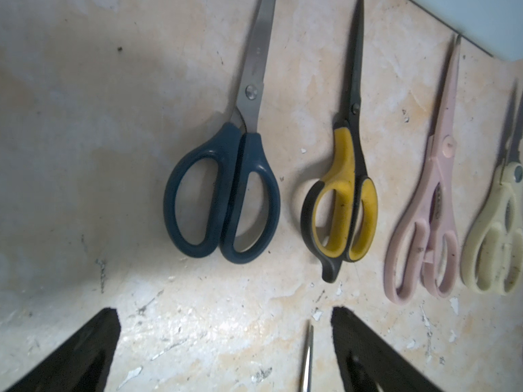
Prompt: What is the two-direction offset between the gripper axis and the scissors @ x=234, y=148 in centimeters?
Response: right by 0.1 cm; up by 5.1 cm

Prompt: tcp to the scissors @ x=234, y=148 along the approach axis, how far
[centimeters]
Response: about 5.5 cm

